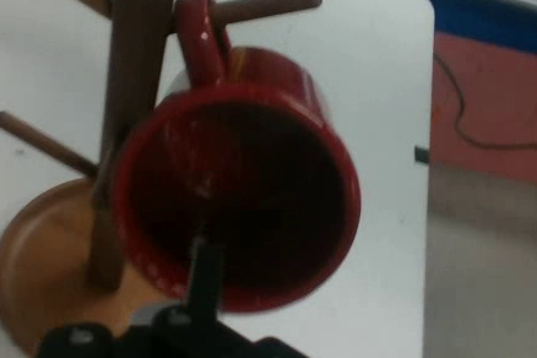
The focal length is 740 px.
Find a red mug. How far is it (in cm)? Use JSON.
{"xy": [239, 164], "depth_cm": 37.4}
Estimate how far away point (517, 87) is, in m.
1.215
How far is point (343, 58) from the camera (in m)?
0.686
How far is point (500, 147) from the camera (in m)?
1.314
